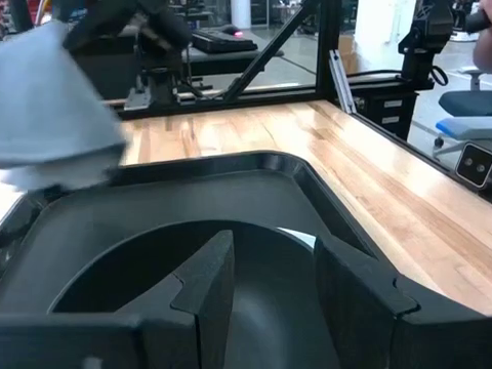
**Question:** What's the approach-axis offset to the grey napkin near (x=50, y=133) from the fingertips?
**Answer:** Approximately 0.170 meters.

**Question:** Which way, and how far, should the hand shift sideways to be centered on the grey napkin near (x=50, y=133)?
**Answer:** 0.168 meters to the left.

